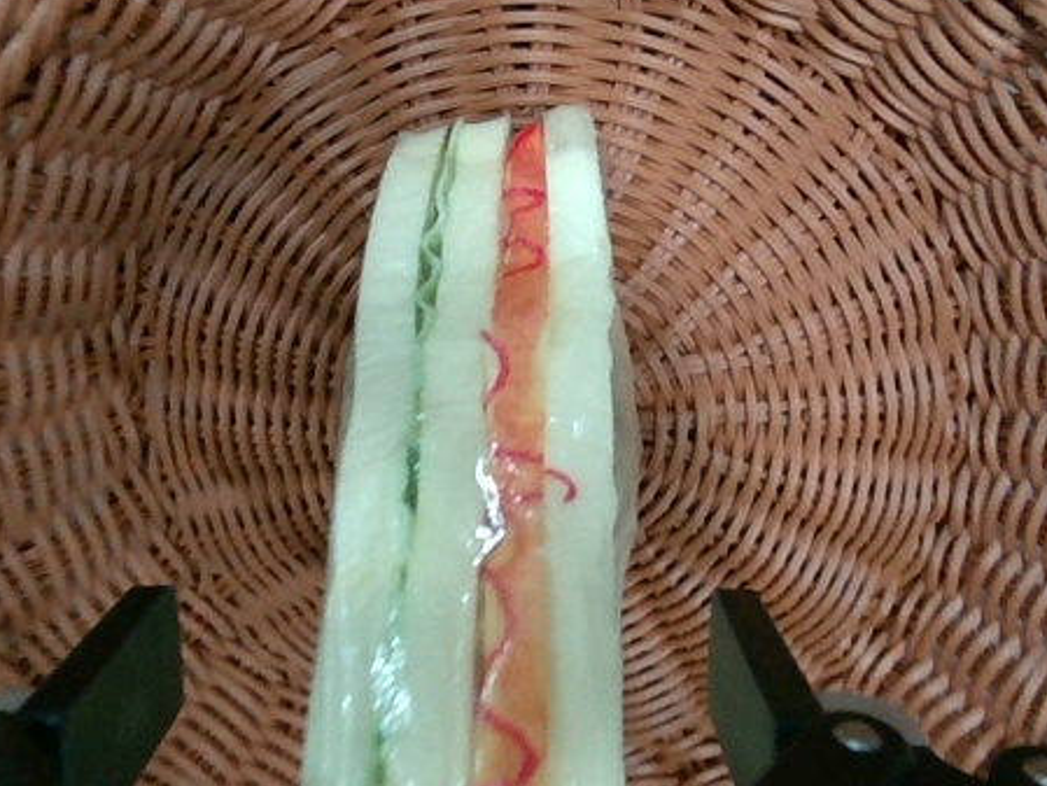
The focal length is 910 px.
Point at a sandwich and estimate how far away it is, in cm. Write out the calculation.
Position in the image: (476, 514)
Edges: (337, 480), (633, 490)
Size in pixels = √((633 - 337)² + (490 - 480)²) = 296 px
Physical size ≈ 5.5 cm
Distance from the camera = focal length · physical size / size in pixels = 910 · 5.5 / 296 = 16.9 cm
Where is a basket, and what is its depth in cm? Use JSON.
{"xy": [889, 208], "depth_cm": 22.1}
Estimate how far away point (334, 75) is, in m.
0.223
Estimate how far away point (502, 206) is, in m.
0.189
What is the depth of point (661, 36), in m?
0.218
